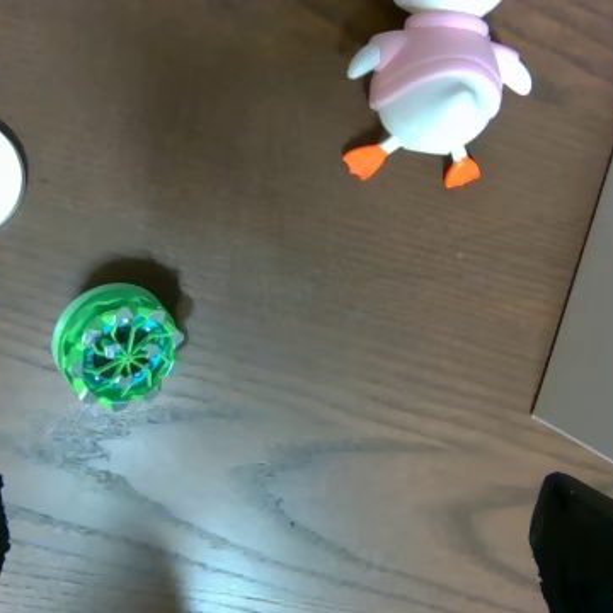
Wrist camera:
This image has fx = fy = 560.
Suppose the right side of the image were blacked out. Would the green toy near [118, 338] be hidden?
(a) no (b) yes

(a)

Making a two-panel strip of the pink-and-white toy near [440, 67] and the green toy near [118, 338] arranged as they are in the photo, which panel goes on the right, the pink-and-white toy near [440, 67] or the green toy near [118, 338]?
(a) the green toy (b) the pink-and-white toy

(b)

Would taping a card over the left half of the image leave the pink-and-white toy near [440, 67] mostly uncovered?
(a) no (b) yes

(b)

